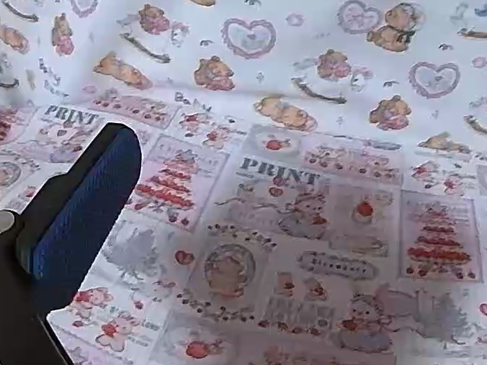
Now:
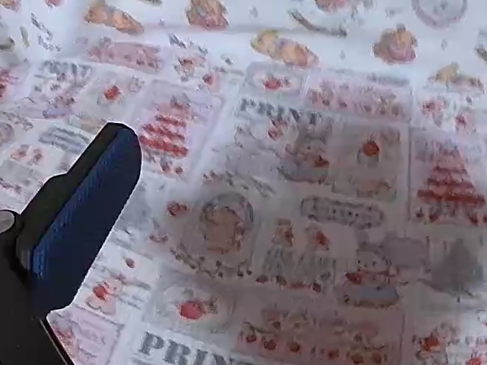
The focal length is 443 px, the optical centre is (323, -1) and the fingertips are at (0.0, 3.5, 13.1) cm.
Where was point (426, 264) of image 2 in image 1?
[416, 314]
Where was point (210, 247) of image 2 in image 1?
[214, 293]
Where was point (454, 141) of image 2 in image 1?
[442, 203]
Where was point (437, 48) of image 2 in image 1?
[430, 117]
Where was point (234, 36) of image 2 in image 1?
[239, 98]
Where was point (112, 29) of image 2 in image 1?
[121, 82]
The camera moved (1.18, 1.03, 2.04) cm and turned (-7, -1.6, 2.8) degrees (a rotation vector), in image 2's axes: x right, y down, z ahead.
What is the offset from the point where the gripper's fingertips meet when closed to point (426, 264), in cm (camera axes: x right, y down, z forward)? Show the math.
Same point in image 1: (416, 314)
Lens distortion: too large to triangulate
Depth by eye ≈ 19.1 cm
Right of the camera ≈ 5.2 cm
Down from the camera ≈ 13.4 cm
From the fingertips = (right, down, depth) - fingertips = (5.2, 13.4, 19.1) - (0.0, 3.5, 13.1) = (5.2, 9.9, 6.0) cm
Would the fingertips close on that exact spot? no
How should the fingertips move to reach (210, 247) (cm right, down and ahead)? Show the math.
Same point in image 1: (214, 293)
Lens distortion: large, but it mostly cancels out here
Without the rotation = (214, 293) rotated by (7, 1.6, -2.8) degrees = (246, 223)
Shift in x = 246 - 210 = 36 px
Pixels from centre = 246 - 323 = -77 px
Depth = (focal length × move right - pixels from centre × move ahead) / shift = (443 × 1.18 - (-77) × 2.04) / 36 = (522.74 - (-157.08)) / 36 = 679.82 / 36 = 18.9 cm
Right of the camera ≈ -5.6 cm
Down from the camera ≈ 12.2 cm
From the fingertips = (right, down, depth) - fingertips = (-5.6, 12.2, 18.9) - (0.0, 3.5, 13.1) = (-5.6, 8.7, 5.8) cm
Would the fingertips close on that exact spot? no
